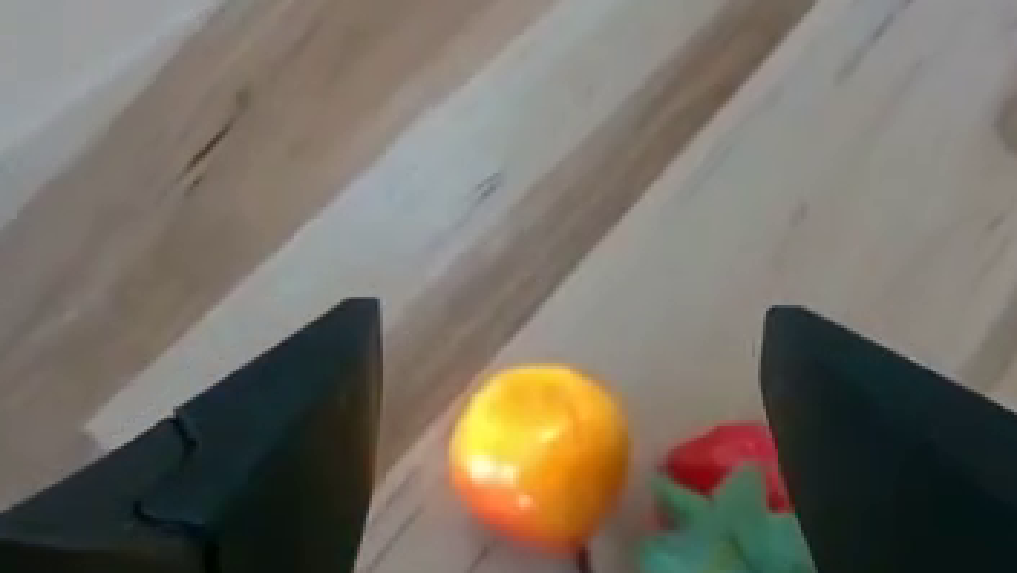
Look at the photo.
How wide is the orange fruit, for grasping purposes?
Around 31 mm, I'd say.
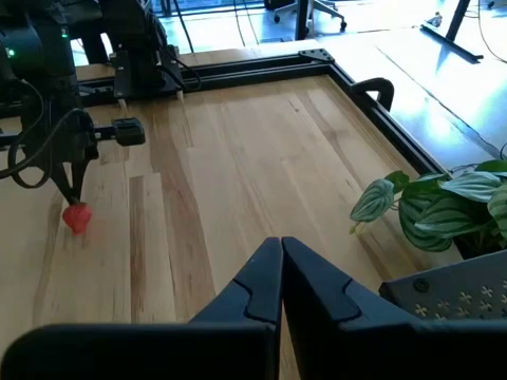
How wide is the red toy strawberry, for grasping purposes?
Around 32 mm, I'd say.
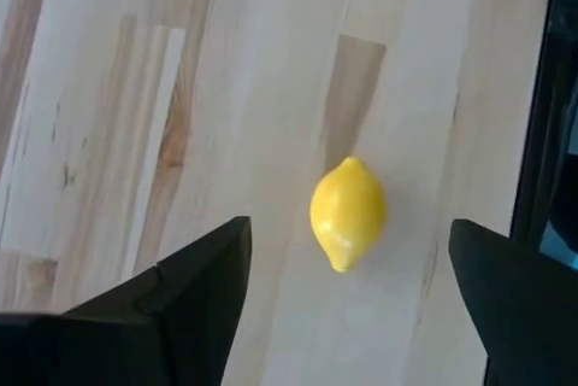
How wide is the yellow toy lemon, for grasping purposes?
Around 46 mm, I'd say.
